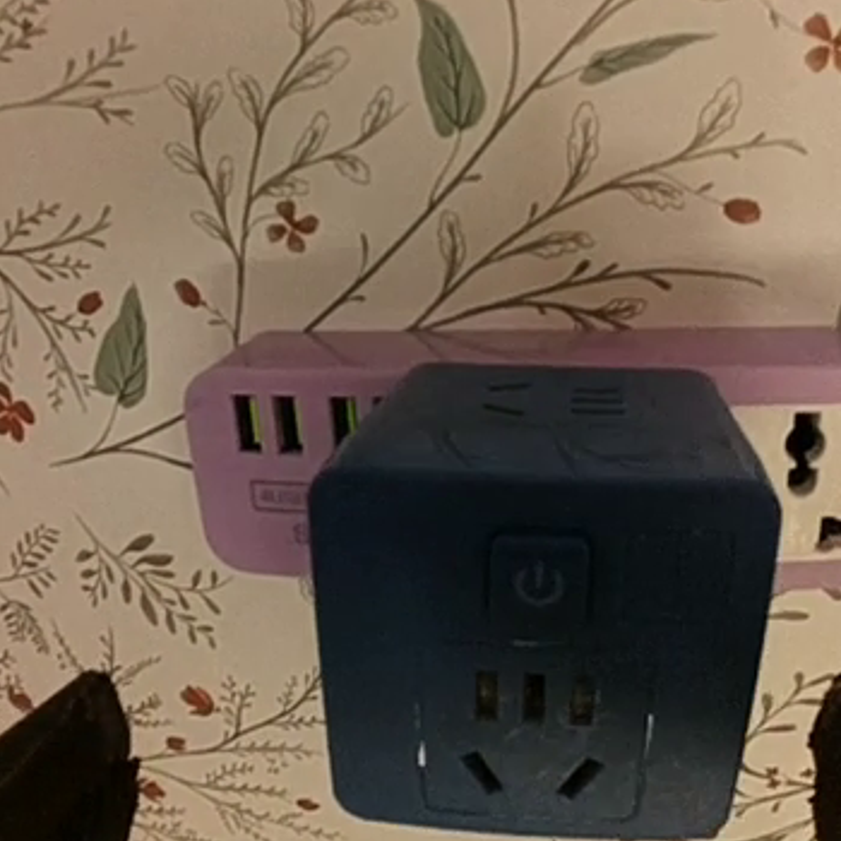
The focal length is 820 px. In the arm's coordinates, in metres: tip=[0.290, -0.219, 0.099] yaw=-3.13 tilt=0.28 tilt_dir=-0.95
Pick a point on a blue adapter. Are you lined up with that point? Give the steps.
Blue adapter: pixel (541, 541)
Where the gripper would land: (482, 692)
Offset right in the picture ≈ 0.006 m
Offset up in the picture ≈ 0.024 m
Picture right, in the arm's axes = (cos(yaw), sin(yaw)) = (cos(-3.13), sin(-3.13)) = (-1.000, -0.012)
Picture up, in the arm's axes = (-sin(yaw), cos(yaw)) = (0.012, -1.000)
Move = offset right × picture right + offset up × picture up = 0.006 × (-1.000, -0.012) + 0.024 × (0.012, -1.000) = (-0.006, -0.024) m
Goal = tip + move = (0.290, -0.219) + (-0.006, -0.024) = (0.284, -0.243) m
Distance to move = √((-0.006)² + (-0.024)²) = 0.025 m
Lined up (within 0.02 m)? 0.025 ≥ 0.02, so no
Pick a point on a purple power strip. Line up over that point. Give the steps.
Purple power strip: pixel (253, 486)
Where the gripper would land: (482, 692)
Offset right in the picture ≈ -0.059 m
Offset up in the picture ≈ 0.000 m
Picture right, in the arm's axes = (cos(yaw), sin(yaw)) = (cos(-3.13), sin(-3.13)) = (-1.000, -0.012)
Picture up, in the arm's axes = (-sin(yaw), cos(yaw)) = (0.012, -1.000)
Move = offset right × picture right + offset up × picture up = -0.059 × (-1.000, -0.012) + 0.000 × (0.012, -1.000) = (0.059, 0.001) m
Goal = tip + move = (0.290, -0.219) + (0.059, 0.001) = (0.349, -0.218) m
Distance to move = √(0.059² + 0.001²) = 0.059 m
Lined up to begin with (within 0.02 m)? 0.059 ≥ 0.02, so no
